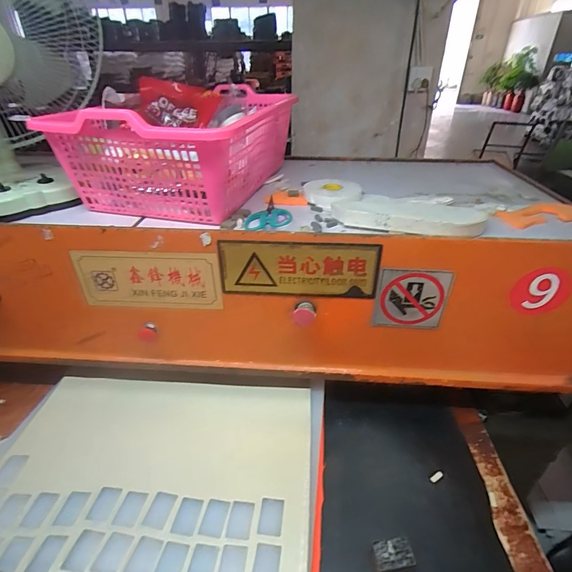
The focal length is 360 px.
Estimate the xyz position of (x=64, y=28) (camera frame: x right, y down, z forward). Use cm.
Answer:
(-57.6, -66.9, 92.2)

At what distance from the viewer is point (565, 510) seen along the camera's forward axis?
3.470ft

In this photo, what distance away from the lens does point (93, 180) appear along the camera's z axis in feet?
2.174

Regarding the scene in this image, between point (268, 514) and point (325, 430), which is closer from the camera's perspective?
point (268, 514)

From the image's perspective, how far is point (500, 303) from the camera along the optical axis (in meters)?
0.635

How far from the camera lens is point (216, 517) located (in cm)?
57.0

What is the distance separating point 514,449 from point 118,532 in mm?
833

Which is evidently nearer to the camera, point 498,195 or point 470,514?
point 470,514

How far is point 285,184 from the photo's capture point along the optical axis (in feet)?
2.819

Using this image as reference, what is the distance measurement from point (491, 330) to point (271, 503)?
0.500 meters

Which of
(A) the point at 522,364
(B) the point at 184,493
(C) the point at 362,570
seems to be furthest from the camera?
(A) the point at 522,364

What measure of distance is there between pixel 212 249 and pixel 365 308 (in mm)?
299

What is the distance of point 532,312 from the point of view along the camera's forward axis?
0.643 meters

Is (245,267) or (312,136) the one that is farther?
(312,136)

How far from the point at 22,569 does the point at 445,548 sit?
2.069ft

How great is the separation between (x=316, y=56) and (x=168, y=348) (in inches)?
55.41

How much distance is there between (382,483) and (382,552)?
0.133 m

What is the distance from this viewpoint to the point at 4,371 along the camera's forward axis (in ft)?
2.801

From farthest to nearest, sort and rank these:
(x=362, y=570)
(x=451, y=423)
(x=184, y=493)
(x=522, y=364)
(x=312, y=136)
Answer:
(x=312, y=136) > (x=451, y=423) > (x=522, y=364) > (x=184, y=493) > (x=362, y=570)

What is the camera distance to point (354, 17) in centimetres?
135.5

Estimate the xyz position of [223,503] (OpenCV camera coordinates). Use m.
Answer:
(-0.104, 0.360, 0.588)

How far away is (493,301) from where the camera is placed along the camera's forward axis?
0.634 m

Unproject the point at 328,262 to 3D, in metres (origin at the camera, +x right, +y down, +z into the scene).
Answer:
(0.074, -0.042, 0.619)
